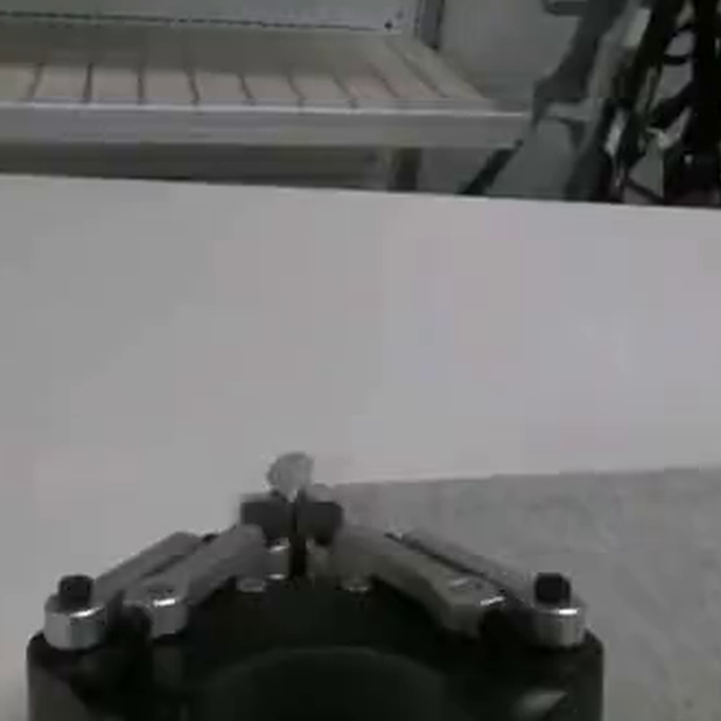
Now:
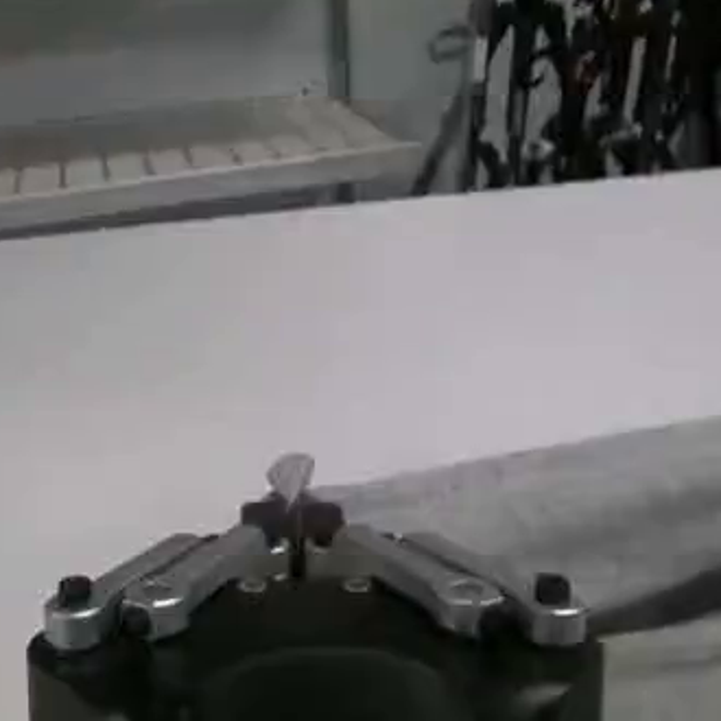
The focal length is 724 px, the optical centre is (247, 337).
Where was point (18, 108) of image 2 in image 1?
out of view
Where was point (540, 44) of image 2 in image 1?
[687, 14]
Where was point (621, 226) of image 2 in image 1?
out of view
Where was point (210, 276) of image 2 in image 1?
[273, 284]
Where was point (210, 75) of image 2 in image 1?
out of view
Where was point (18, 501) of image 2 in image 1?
out of view
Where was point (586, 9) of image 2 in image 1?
out of view
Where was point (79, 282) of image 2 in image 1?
[80, 263]
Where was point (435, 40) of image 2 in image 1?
out of view
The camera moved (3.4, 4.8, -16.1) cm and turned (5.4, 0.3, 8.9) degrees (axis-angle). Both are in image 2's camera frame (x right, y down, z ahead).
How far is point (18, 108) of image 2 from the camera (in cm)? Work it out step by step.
Same point in image 1: out of view, so can't triangulate
Depth ~ 118.2 cm
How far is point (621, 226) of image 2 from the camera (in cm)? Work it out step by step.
Same point in image 1: out of view, so can't triangulate
Depth ~ 54.1 cm
